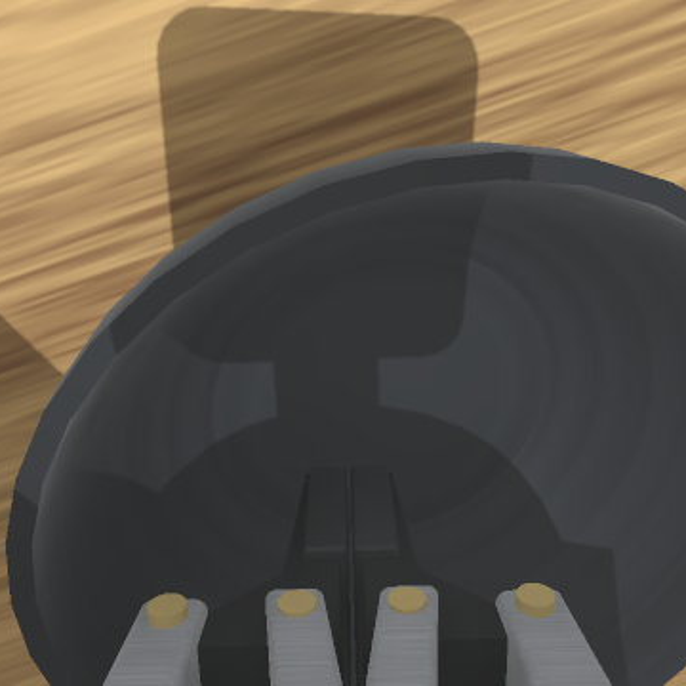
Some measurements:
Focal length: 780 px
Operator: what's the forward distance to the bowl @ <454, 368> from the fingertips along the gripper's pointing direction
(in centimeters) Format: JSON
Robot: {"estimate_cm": 1.9}
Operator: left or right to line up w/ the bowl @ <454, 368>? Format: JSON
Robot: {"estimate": "right"}
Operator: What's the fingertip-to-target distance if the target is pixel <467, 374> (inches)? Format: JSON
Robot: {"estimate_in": 1.4}
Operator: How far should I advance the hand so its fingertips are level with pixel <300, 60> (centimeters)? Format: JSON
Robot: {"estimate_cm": 0.7}
